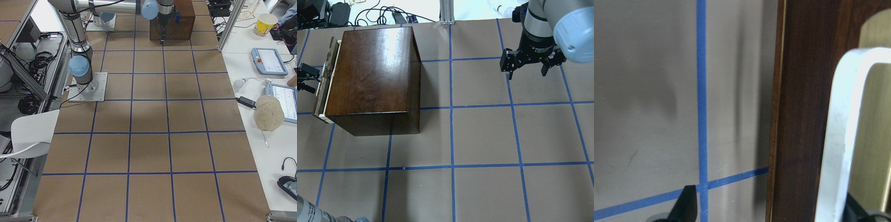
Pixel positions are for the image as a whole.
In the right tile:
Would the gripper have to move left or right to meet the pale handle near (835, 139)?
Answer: Right.
